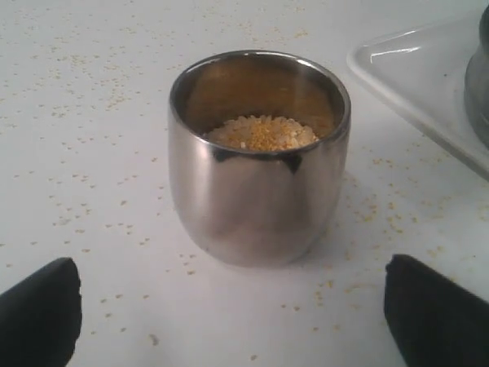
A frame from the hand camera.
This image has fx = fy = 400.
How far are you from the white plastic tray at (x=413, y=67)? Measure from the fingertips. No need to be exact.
10 inches
